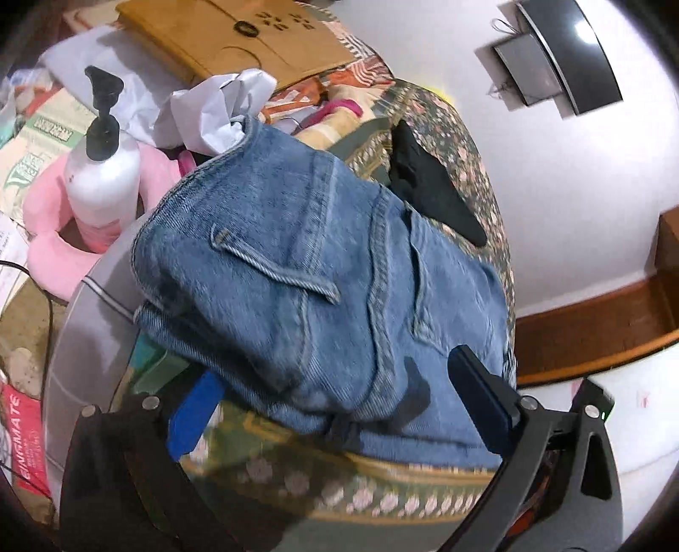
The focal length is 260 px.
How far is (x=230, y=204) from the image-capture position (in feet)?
0.336

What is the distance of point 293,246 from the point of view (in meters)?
0.112

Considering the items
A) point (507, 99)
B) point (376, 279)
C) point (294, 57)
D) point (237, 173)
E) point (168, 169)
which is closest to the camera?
point (237, 173)

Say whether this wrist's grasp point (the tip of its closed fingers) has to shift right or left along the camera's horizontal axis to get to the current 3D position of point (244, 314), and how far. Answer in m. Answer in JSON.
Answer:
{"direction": "left", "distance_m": 0.033}

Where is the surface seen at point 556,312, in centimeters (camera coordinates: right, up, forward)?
(208.6, -37.9, 186.1)

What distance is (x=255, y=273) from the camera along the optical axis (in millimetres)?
95

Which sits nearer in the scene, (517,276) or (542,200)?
(542,200)

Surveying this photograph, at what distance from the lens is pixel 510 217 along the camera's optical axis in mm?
1580

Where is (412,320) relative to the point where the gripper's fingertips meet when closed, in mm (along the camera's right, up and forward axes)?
(39, 9, 8)

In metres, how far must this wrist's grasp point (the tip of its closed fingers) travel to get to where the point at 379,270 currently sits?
0.043

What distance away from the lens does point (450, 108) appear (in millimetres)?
642

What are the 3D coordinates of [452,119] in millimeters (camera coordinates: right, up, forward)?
(331, 458, 626)

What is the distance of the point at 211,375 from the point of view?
3.31 inches

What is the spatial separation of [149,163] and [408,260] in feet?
0.896

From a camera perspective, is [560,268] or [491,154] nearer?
[491,154]

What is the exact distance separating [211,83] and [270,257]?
22.4 cm

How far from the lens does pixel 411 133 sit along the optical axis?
0.454m

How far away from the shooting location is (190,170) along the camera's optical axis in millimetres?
221

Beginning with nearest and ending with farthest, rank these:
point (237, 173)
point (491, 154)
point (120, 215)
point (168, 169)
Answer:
1. point (237, 173)
2. point (120, 215)
3. point (168, 169)
4. point (491, 154)

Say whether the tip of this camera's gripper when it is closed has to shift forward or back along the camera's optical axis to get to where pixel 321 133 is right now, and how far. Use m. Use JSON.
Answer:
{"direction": "forward", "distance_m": 0.093}

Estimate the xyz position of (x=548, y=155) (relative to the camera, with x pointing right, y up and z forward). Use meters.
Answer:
(1.309, 0.744, 1.124)

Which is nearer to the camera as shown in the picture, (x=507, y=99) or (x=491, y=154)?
(x=507, y=99)

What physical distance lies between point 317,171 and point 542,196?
6.261 ft

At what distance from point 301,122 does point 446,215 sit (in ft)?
0.884

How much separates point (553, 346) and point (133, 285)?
2589 millimetres

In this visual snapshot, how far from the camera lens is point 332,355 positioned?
0.317ft

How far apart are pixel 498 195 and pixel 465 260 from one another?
1.668m
